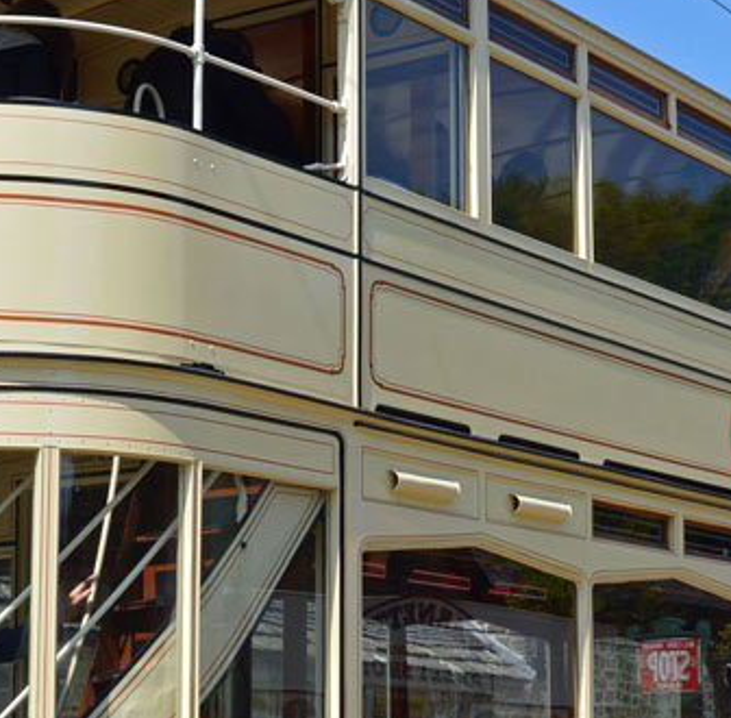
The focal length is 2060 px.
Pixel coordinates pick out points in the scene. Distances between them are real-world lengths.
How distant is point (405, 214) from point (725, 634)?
112 inches

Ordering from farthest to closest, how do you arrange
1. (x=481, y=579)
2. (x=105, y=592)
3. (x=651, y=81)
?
(x=651, y=81)
(x=481, y=579)
(x=105, y=592)

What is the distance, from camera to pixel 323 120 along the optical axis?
8.09 m

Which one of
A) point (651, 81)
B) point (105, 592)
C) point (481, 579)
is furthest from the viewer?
point (651, 81)

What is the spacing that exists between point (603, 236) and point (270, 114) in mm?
1783

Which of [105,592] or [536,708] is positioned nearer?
[105,592]

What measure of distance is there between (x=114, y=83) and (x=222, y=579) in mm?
2824

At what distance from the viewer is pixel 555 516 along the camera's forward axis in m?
8.32

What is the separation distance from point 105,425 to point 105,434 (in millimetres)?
27

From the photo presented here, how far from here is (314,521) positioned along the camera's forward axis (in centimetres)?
714

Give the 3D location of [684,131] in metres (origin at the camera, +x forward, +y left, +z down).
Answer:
(9.91, -1.50, -1.06)

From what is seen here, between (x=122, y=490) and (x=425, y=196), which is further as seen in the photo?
(x=425, y=196)

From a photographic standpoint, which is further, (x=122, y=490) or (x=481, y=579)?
(x=481, y=579)

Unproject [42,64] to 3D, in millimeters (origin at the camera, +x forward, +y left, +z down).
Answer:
(8770, 1360, -1236)

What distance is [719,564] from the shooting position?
9.47 metres

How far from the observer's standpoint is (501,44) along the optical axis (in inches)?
339

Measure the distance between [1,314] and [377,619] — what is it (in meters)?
1.81

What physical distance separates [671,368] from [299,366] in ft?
8.94

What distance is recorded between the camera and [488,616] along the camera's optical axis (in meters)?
7.93

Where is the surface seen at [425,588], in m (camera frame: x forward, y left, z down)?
(7.59, -0.22, 0.85)

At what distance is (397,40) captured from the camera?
26.1 feet

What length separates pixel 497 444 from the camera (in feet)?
26.3

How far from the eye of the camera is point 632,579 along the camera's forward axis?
881 cm
